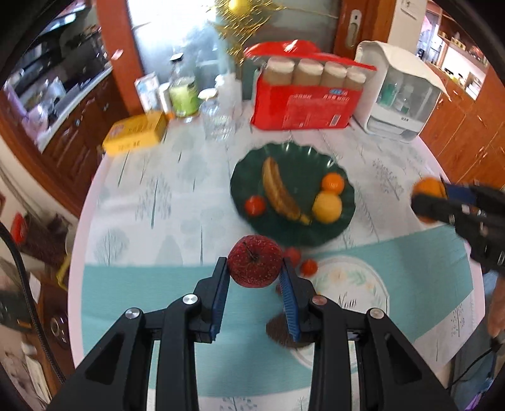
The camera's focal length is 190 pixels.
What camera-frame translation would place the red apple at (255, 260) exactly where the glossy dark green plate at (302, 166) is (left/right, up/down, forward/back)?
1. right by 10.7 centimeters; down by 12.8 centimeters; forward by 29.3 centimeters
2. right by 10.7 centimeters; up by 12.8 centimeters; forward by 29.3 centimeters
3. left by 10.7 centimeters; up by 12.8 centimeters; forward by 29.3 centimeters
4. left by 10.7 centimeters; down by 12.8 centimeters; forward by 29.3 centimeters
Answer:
2.
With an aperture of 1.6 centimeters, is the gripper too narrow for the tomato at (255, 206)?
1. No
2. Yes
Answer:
2.
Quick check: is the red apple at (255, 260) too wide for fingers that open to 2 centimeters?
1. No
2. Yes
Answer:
2.
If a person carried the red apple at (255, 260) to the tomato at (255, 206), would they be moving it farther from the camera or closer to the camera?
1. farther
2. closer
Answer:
1.
